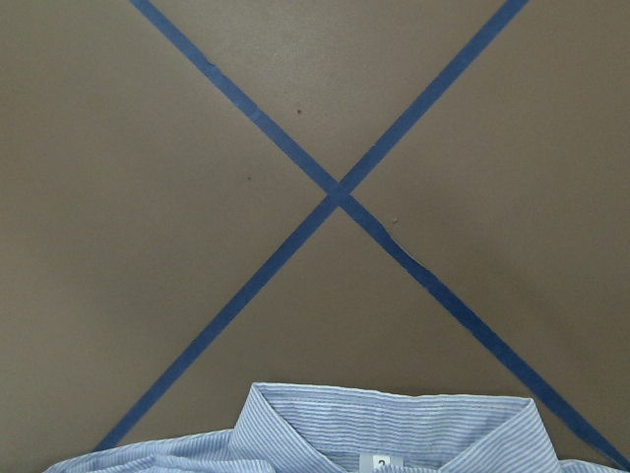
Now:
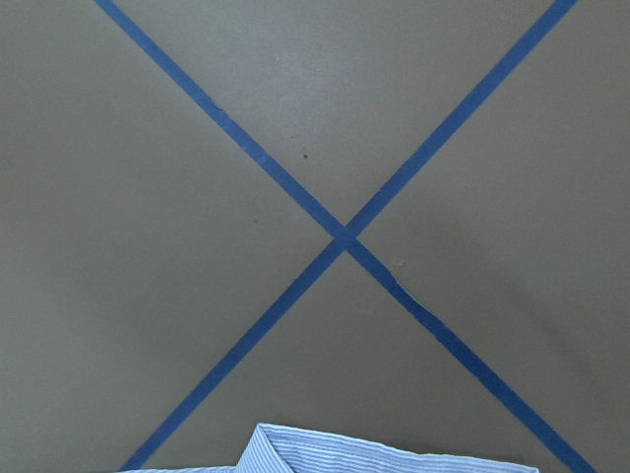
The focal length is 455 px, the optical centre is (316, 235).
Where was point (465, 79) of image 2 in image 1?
[461, 30]
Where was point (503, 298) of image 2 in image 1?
[497, 251]
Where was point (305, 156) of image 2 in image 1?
[299, 111]
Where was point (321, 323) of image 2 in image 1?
[314, 279]
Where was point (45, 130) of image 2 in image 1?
[35, 89]
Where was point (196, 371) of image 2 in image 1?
[189, 329]
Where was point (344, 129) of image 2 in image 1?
[338, 83]
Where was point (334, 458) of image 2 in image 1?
[331, 410]
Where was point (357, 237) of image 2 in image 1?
[351, 193]
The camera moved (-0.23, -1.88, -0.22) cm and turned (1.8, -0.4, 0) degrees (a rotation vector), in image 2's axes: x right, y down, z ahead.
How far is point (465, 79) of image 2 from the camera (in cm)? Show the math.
In image 1: (461, 30)
Lens distortion: small
With the camera's turn undone = (461, 30) rotated by (-1.8, 0.4, 0) degrees = (463, 47)
Disparity in y = 47 - 79 = -32 px
Pixels from centre = 47 - 235 = -188 px
Depth = (focal length * move down - pixels from centre * move ahead) / disparity = (455 * (-1.88) - (-188) * (-0.22)) / (-32) = (-855.4 - 41.36) / (-32) = -896.76 / (-32) = 28.0 cm
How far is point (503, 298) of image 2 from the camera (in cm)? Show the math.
In image 1: (497, 251)
Lens distortion: small
With the camera's turn undone = (497, 251) rotated by (-1.8, 0.4, 0) degrees = (501, 265)
Disparity in y = 265 - 298 = -33 px
Pixels from centre = 265 - 235 = 30 px
Depth = (focal length * move down - pixels from centre * move ahead) / disparity = (455 * (-1.88) - 30 * (-0.22)) / (-33) = (-855.4 - (-6.6)) / (-33) = -848.8 / (-33) = 25.7 cm
